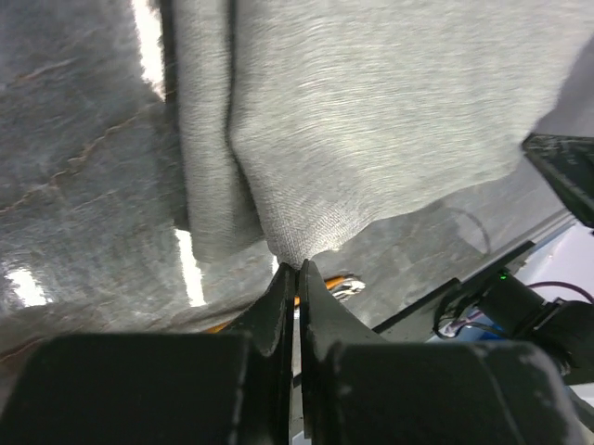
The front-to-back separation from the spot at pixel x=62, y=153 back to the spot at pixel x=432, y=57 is 50 millimeters.
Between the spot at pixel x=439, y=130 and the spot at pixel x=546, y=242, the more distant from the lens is the spot at pixel x=546, y=242.
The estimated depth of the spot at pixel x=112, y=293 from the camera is 135 millimeters.
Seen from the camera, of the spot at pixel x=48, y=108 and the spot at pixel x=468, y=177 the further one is the spot at pixel x=468, y=177.
